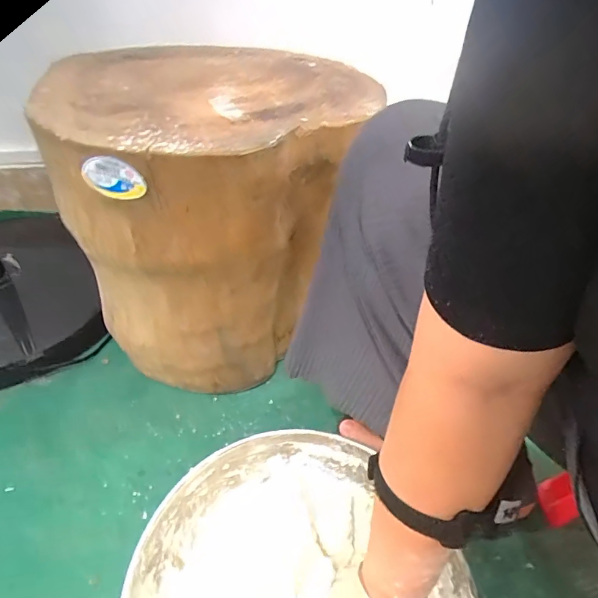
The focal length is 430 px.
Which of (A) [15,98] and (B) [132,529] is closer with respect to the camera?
(B) [132,529]

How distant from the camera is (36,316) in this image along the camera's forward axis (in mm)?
916

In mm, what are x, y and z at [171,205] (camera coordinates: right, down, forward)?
(-123, -90, 417)

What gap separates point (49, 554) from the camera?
470mm

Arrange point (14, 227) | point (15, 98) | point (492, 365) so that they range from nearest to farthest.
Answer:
point (492, 365), point (14, 227), point (15, 98)

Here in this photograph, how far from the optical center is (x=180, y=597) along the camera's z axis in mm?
438

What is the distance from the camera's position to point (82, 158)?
1.294ft

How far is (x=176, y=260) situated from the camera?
1.543ft

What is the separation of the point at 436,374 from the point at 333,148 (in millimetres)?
315

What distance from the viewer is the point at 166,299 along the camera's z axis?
516 mm

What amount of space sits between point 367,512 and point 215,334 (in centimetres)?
28.3

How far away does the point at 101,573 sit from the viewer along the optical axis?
45.5 centimetres

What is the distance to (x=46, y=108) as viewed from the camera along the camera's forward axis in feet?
1.456

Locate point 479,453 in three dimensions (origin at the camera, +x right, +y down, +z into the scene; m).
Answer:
(0.111, 0.095, 0.265)

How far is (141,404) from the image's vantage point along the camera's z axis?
2.007ft

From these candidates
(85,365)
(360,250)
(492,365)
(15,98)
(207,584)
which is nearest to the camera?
(492,365)

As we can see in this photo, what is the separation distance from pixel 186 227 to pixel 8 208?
611mm

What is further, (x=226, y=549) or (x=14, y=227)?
(x=14, y=227)

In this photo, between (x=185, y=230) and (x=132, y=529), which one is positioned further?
(x=132, y=529)

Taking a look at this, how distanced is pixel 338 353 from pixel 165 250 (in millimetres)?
228

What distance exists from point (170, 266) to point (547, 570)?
0.536 meters

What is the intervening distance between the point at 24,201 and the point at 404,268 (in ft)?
2.635

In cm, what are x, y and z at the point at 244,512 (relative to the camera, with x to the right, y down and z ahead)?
(-6.3, 24.5, 49.7)
